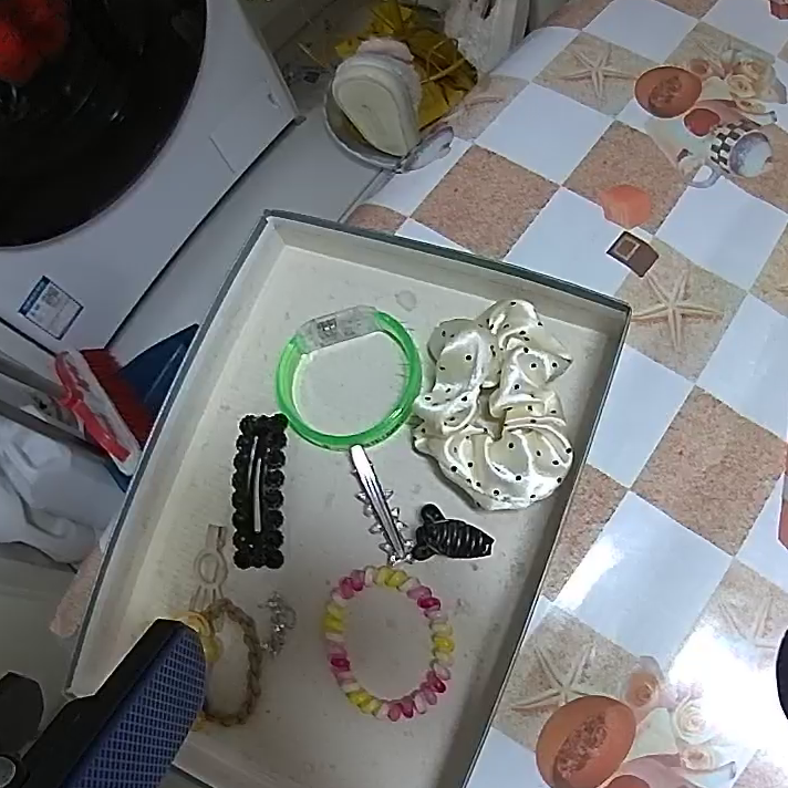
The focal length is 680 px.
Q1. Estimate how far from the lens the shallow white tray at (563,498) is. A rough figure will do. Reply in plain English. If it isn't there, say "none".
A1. In camera coordinates, the shallow white tray at (563,498) has a depth of 310 mm.

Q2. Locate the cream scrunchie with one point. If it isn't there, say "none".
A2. (497,404)

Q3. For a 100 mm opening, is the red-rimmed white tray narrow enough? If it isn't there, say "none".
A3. none

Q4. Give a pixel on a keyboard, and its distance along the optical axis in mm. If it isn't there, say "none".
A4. none

